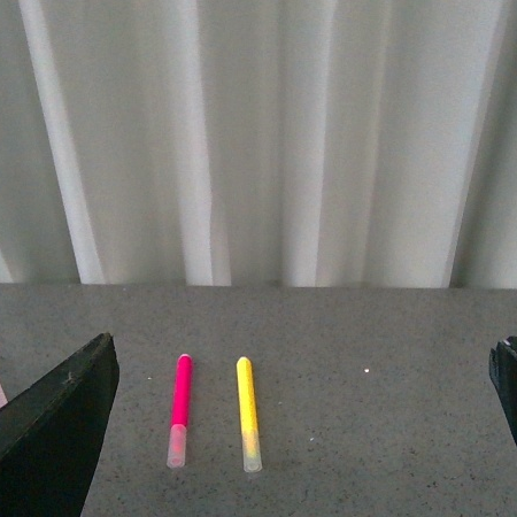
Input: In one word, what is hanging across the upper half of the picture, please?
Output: Curtain
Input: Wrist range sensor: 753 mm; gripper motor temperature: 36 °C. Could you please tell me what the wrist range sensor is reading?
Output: The wrist range sensor is reading 753 mm.
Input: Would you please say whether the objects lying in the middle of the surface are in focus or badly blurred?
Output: They are reasonably in focus, with clearly visible edges.
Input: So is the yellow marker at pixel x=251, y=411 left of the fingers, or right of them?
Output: Looks like left.
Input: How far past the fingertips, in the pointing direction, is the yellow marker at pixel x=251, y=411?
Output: Looks like 0.227 m.
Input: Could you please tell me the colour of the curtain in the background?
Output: The curtain is a pale grey or off-white colour.
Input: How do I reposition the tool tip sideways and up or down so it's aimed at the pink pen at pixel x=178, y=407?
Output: The offset is 0.089 m left and 0.292 m down.
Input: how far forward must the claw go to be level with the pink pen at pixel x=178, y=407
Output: Approximately 0.234 m.
